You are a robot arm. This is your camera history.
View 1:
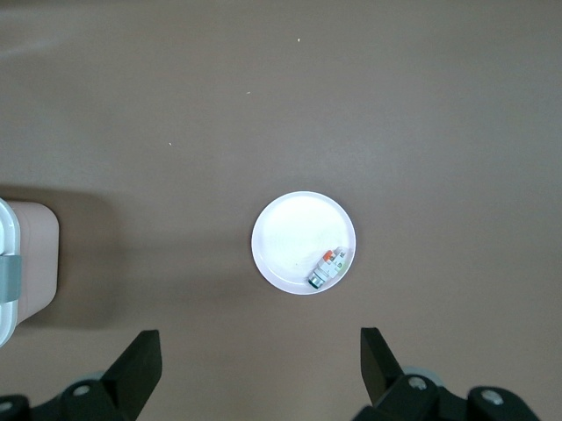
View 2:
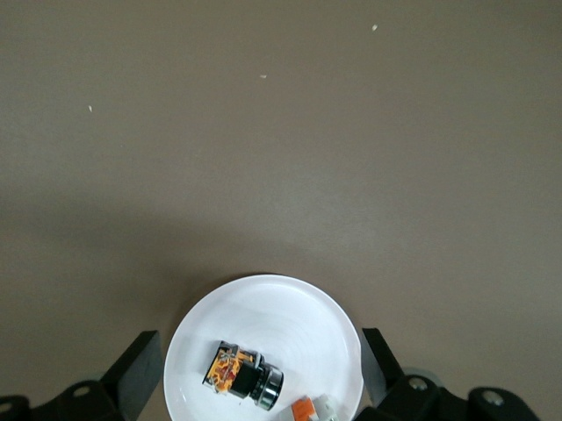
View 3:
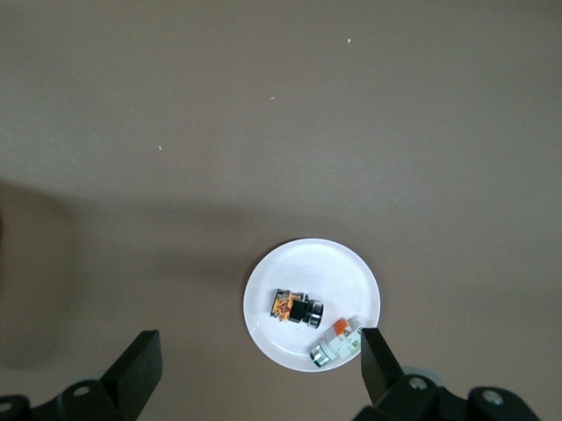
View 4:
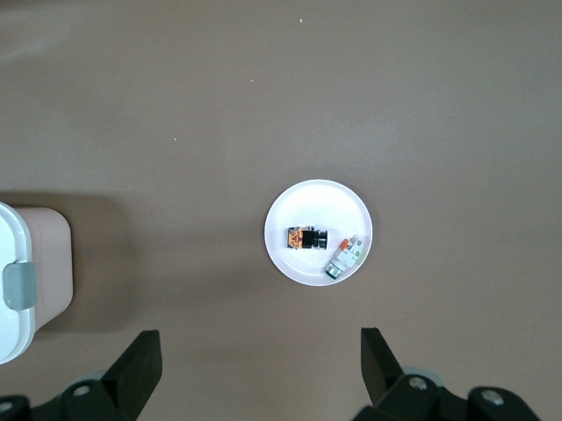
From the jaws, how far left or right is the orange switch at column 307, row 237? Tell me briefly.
Around 5.5cm right.
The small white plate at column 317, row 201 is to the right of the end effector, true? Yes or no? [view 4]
Yes.
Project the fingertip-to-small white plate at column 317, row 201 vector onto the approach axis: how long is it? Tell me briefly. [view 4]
Approx. 43.3cm.
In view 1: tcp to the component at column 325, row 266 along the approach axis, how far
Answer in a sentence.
That'd be 42.1cm.
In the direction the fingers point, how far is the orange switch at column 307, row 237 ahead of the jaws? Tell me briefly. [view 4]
40.7cm or so.
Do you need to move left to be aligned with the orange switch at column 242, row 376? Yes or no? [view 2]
Yes.
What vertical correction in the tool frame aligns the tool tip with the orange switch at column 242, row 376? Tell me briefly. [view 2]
10.0cm down relative to the gripper axis.
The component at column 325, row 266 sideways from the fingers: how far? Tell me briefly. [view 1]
8.9cm right, more or less.
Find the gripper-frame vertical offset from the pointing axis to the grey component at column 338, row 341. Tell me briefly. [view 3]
Should be 14.2cm down.
